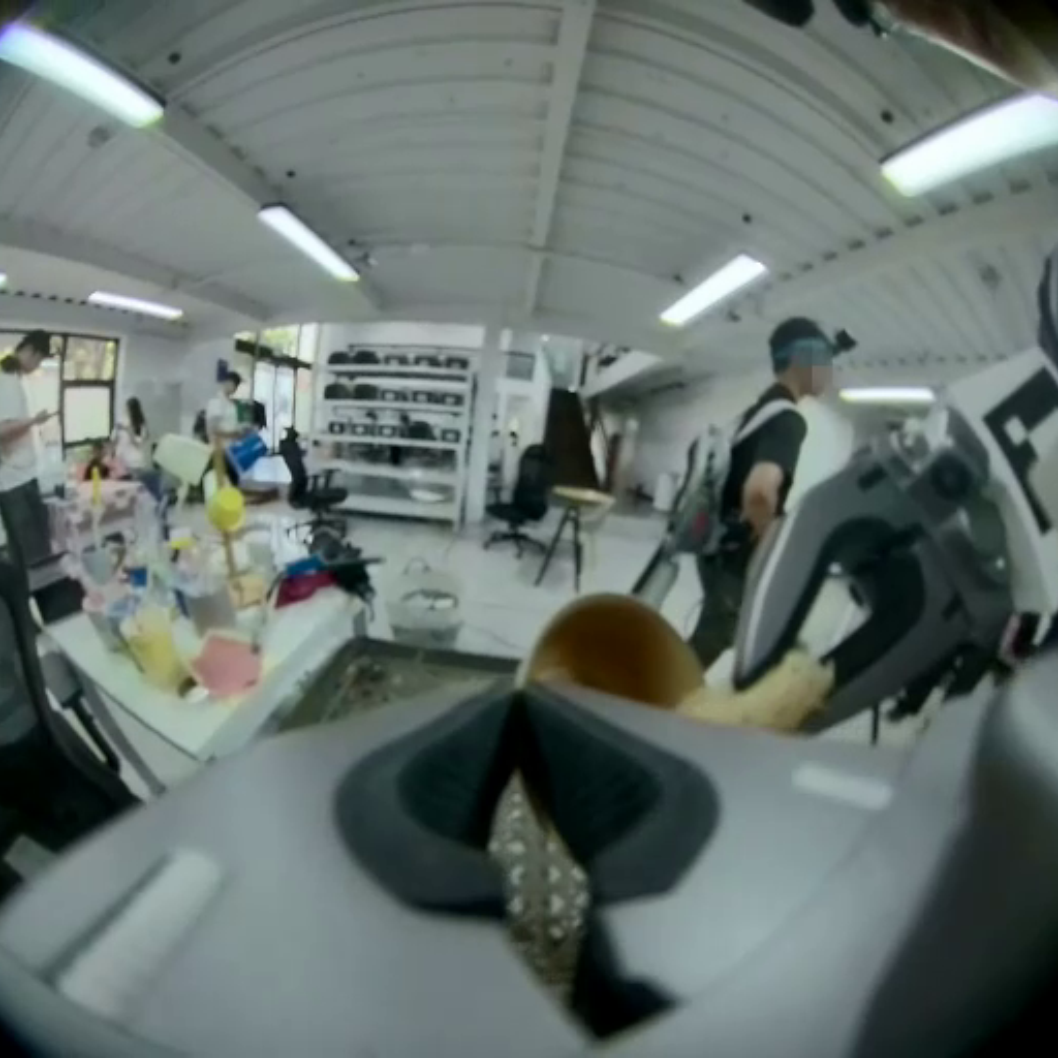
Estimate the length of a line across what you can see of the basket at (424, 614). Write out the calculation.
Physical size ≈ 32.4 cm
Opposite edges: (387, 602), (459, 602)
Apparent size = 459 - 387 = 72 px
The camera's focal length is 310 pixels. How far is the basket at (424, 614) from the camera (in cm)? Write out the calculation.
Depth = focal length * physical size / apparent size = 310 * 32.4 / 72 = 139.5 cm
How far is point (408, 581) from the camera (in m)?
1.51
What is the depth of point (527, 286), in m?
2.68
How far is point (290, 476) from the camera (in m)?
2.52
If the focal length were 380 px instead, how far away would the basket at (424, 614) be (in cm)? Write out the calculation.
Depth = focal length * physical size / apparent size = 380 * 32.4 / 72 = 171.0 cm
